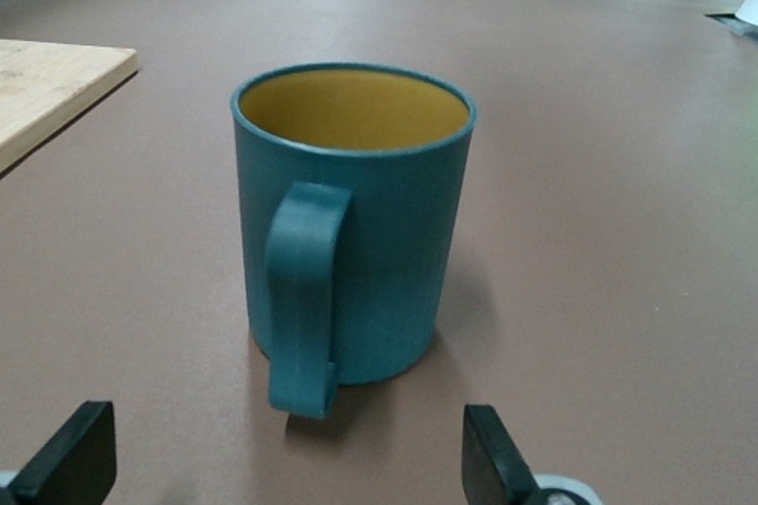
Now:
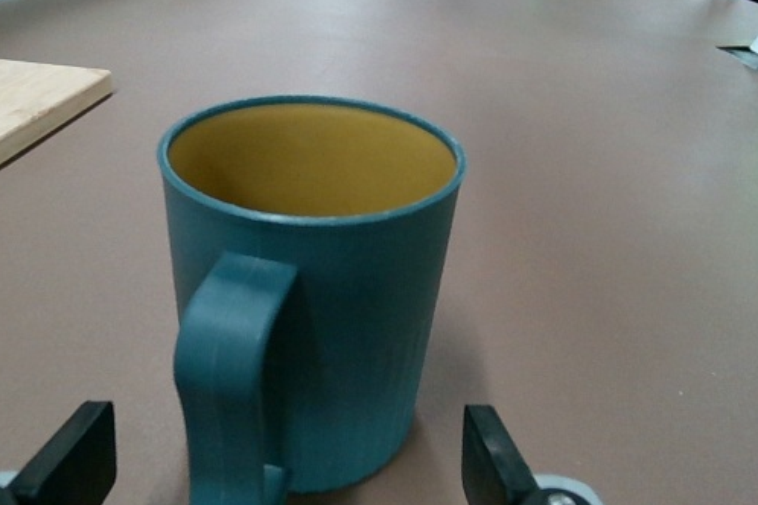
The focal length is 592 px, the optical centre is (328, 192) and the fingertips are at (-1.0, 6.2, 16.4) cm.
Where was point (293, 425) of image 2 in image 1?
[344, 325]
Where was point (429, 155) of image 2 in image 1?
[446, 107]
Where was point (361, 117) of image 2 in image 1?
[387, 79]
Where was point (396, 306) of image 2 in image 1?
[424, 226]
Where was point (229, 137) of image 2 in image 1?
[280, 97]
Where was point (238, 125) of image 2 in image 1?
[288, 86]
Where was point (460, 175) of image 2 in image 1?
[473, 121]
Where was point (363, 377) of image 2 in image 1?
[398, 285]
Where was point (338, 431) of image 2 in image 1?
[378, 332]
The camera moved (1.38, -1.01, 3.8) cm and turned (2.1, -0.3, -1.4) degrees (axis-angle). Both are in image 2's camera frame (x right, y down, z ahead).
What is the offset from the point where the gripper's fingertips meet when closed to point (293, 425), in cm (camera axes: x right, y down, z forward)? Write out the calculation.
In image 1: (344, 325)
Lens distortion: small
Without the rotation = (344, 325) rotated by (-2.1, 0.3, 1.4) degrees = (344, 348)
Parallax in y = 348 − 425 = -77 px
Pixels from centre = 348 − 192 = 156 px
Depth = (focal length × move down − pixels from centre × move ahead) ÷ parallax = (592 × (-1.01) − 156 × 3.8) ÷ (-77) = (-597.92 − 592.8) ÷ (-77) = -1190.72 ÷ (-77) = 15.5 cm
Right of the camera = (x − centre x) × depth ÷ focal length = (293 − 328) × 15.5 ÷ 592 = -0.9 cm
Down from the camera = (y − centre y) × depth ÷ focal length = (425 − 192) × 15.5 ÷ 592 = 6.1 cm
Offset = (right, down, depth) − fingertips = (-0.9, 6.1, 15.5) − (-1.0, 6.2, 16.4) = (0.1, -0.1, -0.9) cm
Is that point where the fingertips would close? yes
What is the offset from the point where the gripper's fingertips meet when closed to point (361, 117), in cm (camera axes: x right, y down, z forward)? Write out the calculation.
In image 1: (387, 79)
Lens distortion: small
Without the rotation = (387, 79) rotated by (-2.1, 0.3, 1.4) degrees = (392, 103)
Parallax in x = 392 − 361 = 31 px
Pixels from centre = 392 − 328 = 64 px
Depth = (focal length × move right − pixels from centre × move ahead) ÷ parallax = (592 × 1.38 − 64 × 3.8) ÷ 31 = (816.96 − 243.2) ÷ 31 = 573.76 ÷ 31 = 18.5 cm
Right of the camera = (x − centre x) × depth ÷ focal length = (361 − 328) × 18.5 ÷ 592 = 1.0 cm
Down from the camera = (y − centre y) × depth ÷ focal length = (117 − 192) × 18.5 ÷ 592 = -2.3 cm
Offset = (right, down, depth) − fingertips = (1.0, -2.3, 18.5) − (-1.0, 6.2, 16.4) = (2.0, -8.5, 2.1) cm
Is that point where the fingertips would close? no
